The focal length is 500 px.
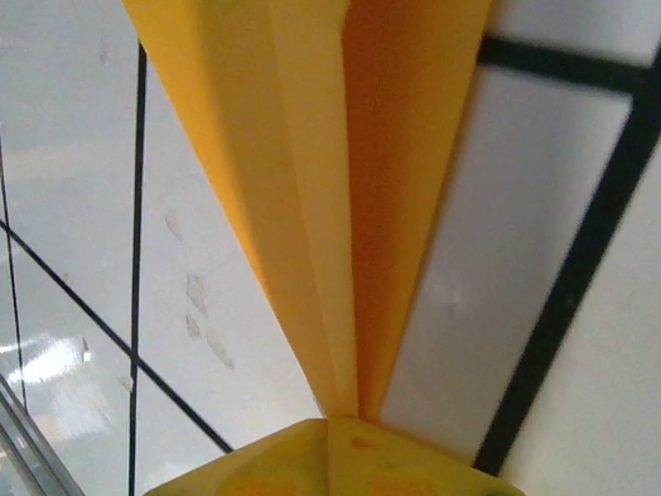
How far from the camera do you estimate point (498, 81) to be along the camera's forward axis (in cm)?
6.3

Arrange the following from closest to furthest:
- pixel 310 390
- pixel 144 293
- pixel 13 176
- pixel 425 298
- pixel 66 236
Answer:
pixel 425 298, pixel 310 390, pixel 144 293, pixel 66 236, pixel 13 176

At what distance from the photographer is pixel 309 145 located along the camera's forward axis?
0.08 m

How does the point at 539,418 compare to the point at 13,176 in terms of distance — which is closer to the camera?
the point at 539,418

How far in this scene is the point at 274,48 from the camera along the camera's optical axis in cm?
7.9

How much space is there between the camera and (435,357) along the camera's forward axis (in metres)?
0.08

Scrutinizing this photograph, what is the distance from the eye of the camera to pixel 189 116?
9.7 centimetres

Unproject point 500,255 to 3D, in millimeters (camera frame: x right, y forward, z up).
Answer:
(23, 67, -1)

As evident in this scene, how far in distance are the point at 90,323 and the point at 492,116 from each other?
146 mm

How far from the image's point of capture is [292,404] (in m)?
0.10

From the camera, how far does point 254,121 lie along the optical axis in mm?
86

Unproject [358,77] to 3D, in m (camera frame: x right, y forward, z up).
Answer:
(0.004, 0.071, 0.024)

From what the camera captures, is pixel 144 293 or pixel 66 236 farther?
pixel 66 236

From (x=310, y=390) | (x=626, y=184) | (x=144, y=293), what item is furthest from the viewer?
(x=144, y=293)

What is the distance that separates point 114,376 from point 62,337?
0.131 feet

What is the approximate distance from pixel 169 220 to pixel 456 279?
0.242 feet

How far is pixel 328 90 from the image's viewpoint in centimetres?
7.5

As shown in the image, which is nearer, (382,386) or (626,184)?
(626,184)

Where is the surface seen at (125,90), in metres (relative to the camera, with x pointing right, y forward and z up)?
(-0.050, 0.119, 0.038)

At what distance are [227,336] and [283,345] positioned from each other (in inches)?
0.72

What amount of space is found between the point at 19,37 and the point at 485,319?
163mm

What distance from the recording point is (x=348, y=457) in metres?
0.07
